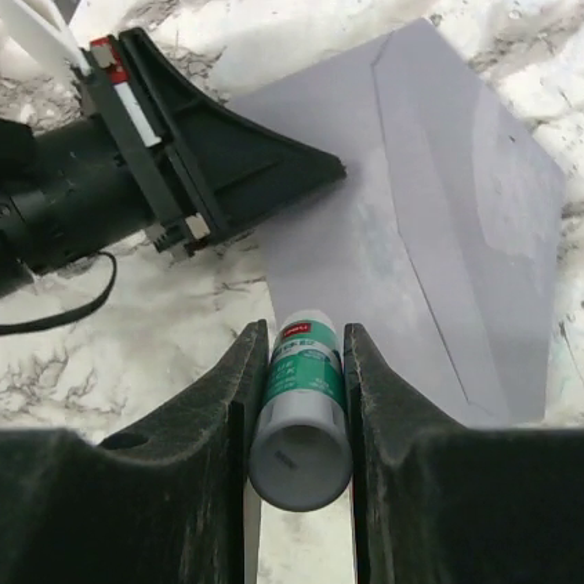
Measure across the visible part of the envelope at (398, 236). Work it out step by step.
Physical size ≈ 16.5 cm
Endpoints: (265, 265), (562, 201)
Size in the image = √((562 − 265)² + (265 − 201)²) = 304 px
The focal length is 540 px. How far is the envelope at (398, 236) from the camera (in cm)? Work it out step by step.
Distance = focal length × physical size / size in the image = 540 × 16.5 / 304 = 29.3 cm
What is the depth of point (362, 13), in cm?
31.0
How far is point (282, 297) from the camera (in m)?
0.315
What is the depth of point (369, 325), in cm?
29.5
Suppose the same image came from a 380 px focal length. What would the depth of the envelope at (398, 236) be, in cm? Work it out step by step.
Distance = focal length × physical size / size in the image = 380 × 16.5 / 304 = 20.6 cm
